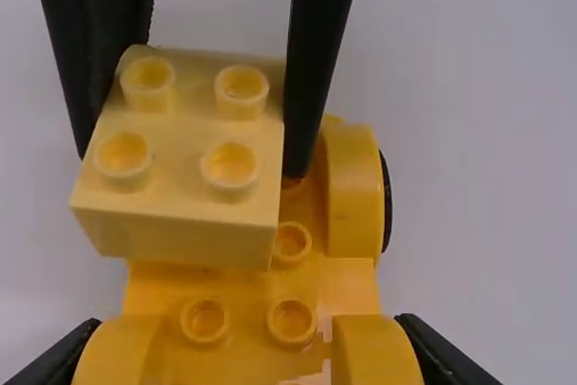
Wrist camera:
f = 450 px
Pushing the black wheel rightward: does that bring it nearer the image centre?
a. no b. yes
a
Which direction, right or left, should a viewer glance to move from the pale yellow four-stud block at pixel (189,148) over to the black wheel in this picture?
a. left b. right
b
If the pale yellow four-stud block at pixel (189,148) were slid straight up to the top edge of the photo, would it still be in the left half?
a. no b. yes
b
